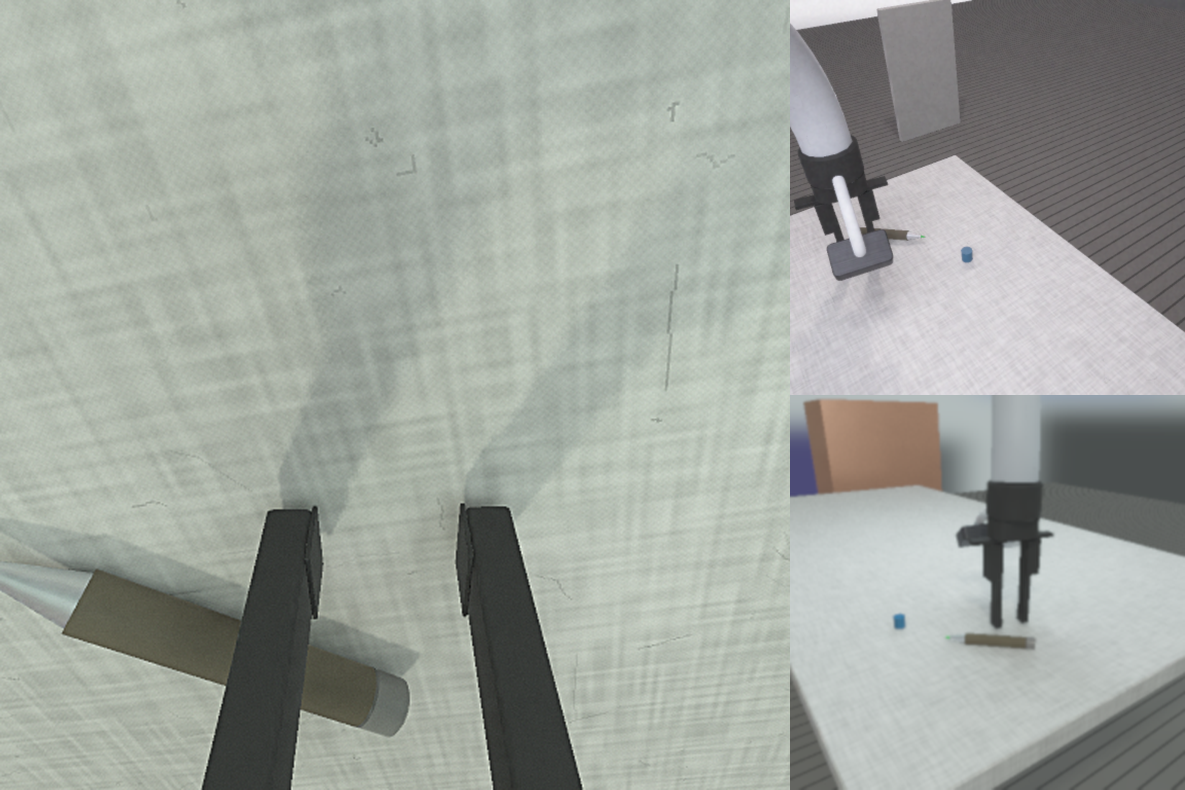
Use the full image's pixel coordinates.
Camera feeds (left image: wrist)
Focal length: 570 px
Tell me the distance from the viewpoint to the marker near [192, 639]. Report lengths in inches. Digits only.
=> 5.5
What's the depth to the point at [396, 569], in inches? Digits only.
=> 5.7
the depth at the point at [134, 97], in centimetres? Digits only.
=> 8.6
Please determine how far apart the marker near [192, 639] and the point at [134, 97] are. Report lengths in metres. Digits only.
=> 0.118
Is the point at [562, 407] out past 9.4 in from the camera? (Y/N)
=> N.
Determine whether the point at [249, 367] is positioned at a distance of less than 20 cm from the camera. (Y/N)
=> Y.
